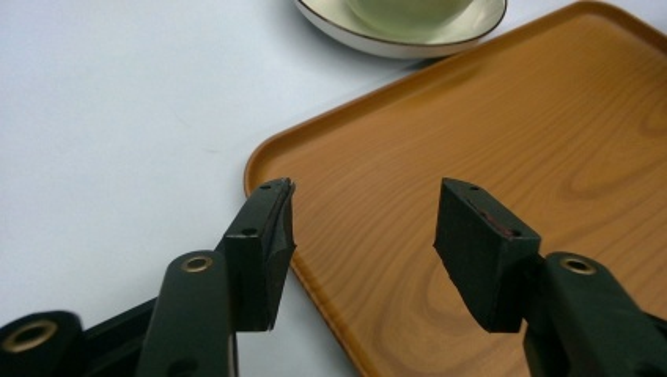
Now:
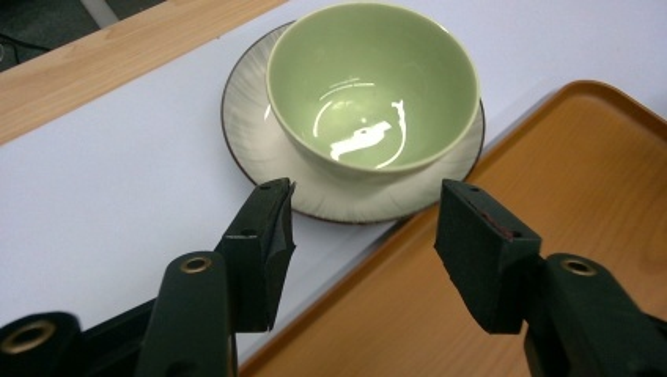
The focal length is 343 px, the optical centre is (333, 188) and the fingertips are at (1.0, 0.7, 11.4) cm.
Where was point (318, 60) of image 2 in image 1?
out of view
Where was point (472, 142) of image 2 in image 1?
[496, 5]
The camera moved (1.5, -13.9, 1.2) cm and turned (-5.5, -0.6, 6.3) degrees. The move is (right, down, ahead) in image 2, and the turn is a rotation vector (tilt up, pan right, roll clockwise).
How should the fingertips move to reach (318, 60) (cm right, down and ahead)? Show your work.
In image 1: out of view, so can't triangulate
Depth ≈ 23.8 cm
Right of the camera = (x - centre x) · depth / focal length = (318 - 333) · 23.8 / 343 = -1.0 cm
Down from the camera = (y - centre y) · depth / focal length = (60 - 188) · 23.8 / 343 = -8.9 cm
Offset = (right, down, depth) - fingertips = (-1.0, -8.9, 23.8) - (1.0, 0.7, 11.4) = (-2.0, -9.6, 12.4) cm
Between the fingers? no
